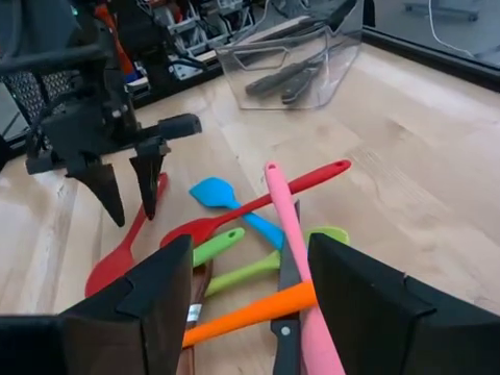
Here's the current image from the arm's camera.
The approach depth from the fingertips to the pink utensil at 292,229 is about 15.1 cm.
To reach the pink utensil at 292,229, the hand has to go right.
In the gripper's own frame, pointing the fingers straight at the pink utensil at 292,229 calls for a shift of 5.0 cm to the right and 7.2 cm down.
